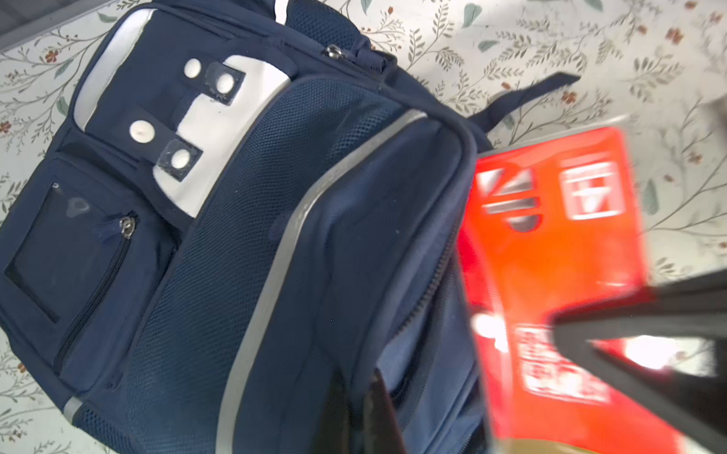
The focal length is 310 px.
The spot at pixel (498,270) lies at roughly 7 in from the camera.
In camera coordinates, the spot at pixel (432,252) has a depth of 5 in.
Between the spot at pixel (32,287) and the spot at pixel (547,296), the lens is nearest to the spot at pixel (547,296).
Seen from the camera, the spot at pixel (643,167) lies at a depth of 12 in.
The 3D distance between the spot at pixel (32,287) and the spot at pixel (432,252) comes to 12 in.
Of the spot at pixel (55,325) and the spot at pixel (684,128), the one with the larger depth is the spot at pixel (684,128).
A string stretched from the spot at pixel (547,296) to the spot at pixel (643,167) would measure 10 in.
